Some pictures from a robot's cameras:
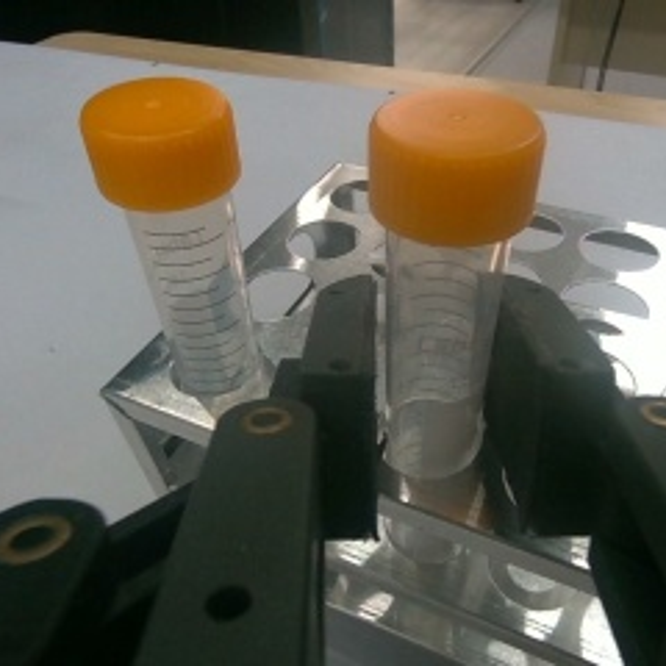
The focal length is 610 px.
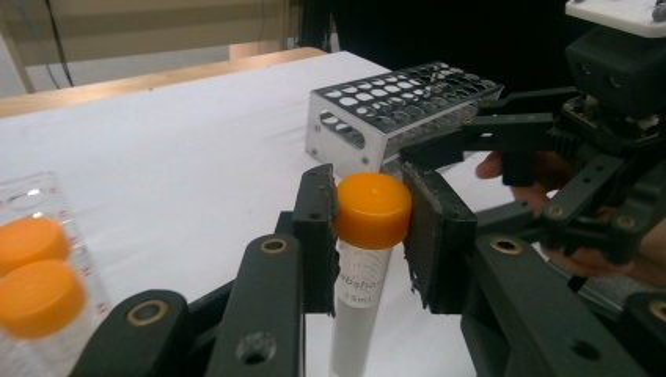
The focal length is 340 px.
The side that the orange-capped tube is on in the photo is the left.
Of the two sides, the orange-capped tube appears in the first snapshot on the right.
